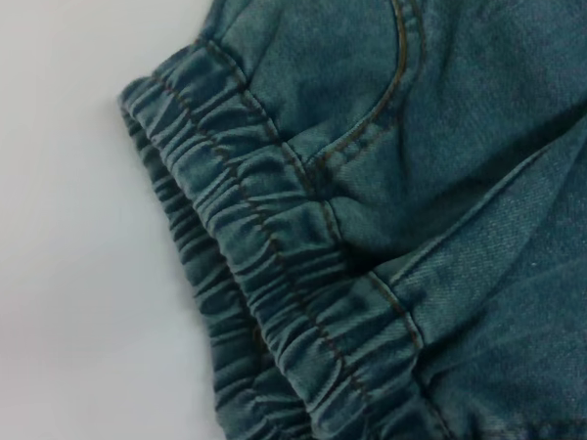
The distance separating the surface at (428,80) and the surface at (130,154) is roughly 12.6 centimeters.
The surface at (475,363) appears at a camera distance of 22.6 centimeters.
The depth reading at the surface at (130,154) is 24.6 centimeters.
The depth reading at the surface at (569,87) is 24.3 centimeters.
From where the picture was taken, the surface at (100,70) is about 25.2 centimeters away.
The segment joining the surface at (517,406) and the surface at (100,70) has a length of 21.3 centimeters.
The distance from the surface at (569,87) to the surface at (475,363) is 11.7 centimeters.
